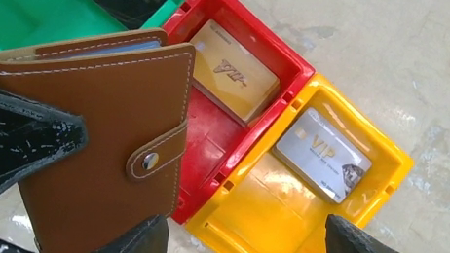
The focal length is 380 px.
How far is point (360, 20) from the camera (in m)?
0.412
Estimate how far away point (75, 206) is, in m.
0.169
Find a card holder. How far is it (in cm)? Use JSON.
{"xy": [130, 90], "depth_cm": 15.5}
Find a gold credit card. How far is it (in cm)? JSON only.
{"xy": [229, 75], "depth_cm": 36.1}
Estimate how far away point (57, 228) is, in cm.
17.0
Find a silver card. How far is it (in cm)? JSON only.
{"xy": [316, 151], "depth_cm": 37.2}
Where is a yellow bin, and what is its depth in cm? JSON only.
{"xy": [262, 221], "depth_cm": 39.5}
